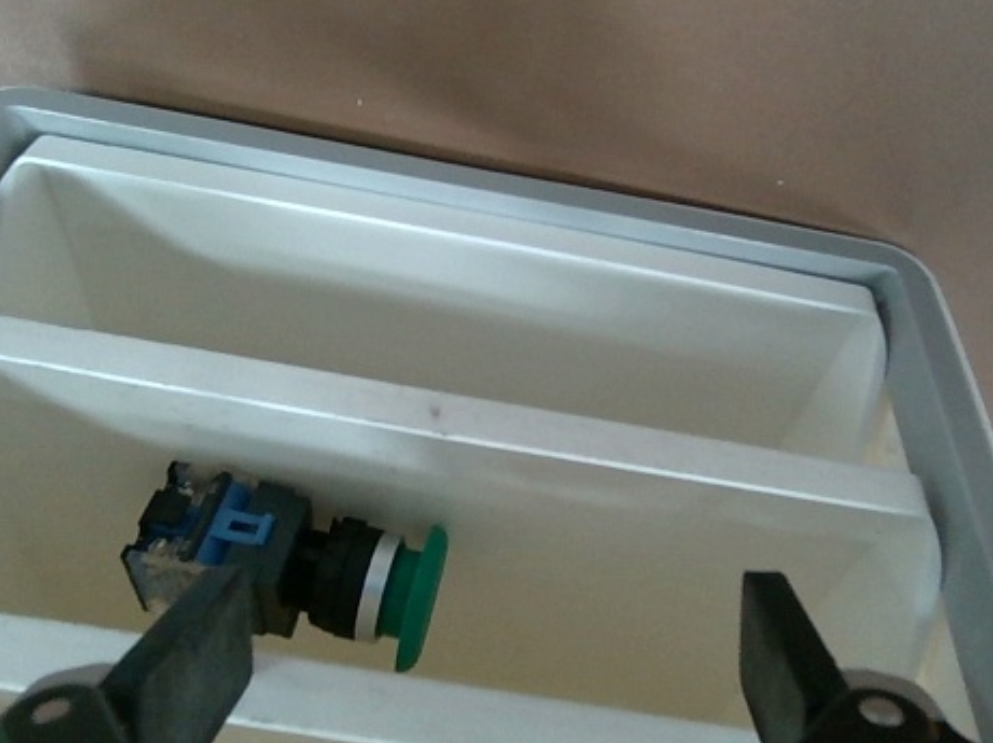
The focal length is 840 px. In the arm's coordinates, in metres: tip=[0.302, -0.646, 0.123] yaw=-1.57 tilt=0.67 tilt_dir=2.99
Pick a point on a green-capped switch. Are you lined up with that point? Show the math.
Green-capped switch: pixel (296, 567)
Going straight down, the gripper lands at: (497, 617)
Gap right in the picture ≈ -0.059 m
Gap up in the picture ≈ -0.039 m, after correcting for the viewing angle (in raw pixels, the point is above the landing spot)
Picture right, in the arm's axes = (cos(yaw), sin(yaw)) = (cos(-1.57), sin(-1.57)) = (0.001, -1.000)
Picture up, in the arm's axes = (-sin(yaw), cos(yaw)) = (1.000, 0.001)
Move = gap right · picture right + gap up · picture up = -0.059 · (0.001, -1.000) + (-0.039) · (1.000, 0.001) = (-0.039, 0.059) m
Target = tip + move = (0.302, -0.646) + (-0.039, 0.059) = (0.263, -0.587) m
Distance to move = √((-0.039)² + 0.059²) = 0.071 m
Lined up (within 0.02 m)? 0.071 ≥ 0.02, so no
